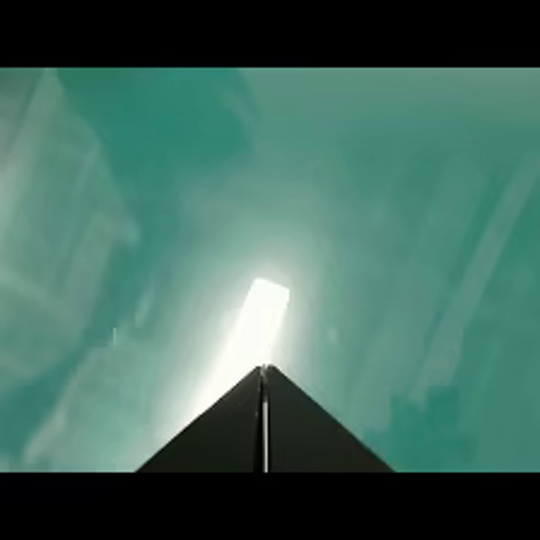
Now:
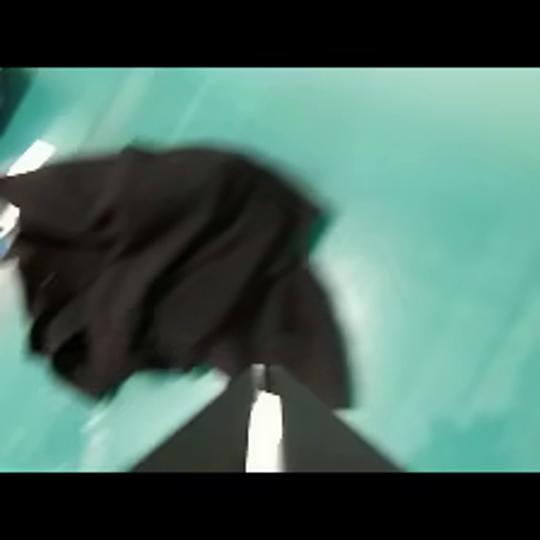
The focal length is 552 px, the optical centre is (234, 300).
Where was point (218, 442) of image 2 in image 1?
on the gripper
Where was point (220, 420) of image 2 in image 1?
on the gripper
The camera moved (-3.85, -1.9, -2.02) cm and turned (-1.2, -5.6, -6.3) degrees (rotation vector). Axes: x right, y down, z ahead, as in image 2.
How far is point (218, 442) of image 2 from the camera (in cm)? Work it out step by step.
Same point in image 1: it moves with the camera, so can't triangulate
Estimated depth ≈ 11.5 cm
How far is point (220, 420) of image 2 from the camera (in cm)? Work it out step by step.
Same point in image 1: it moves with the camera, so can't triangulate
Estimated depth ≈ 12.6 cm
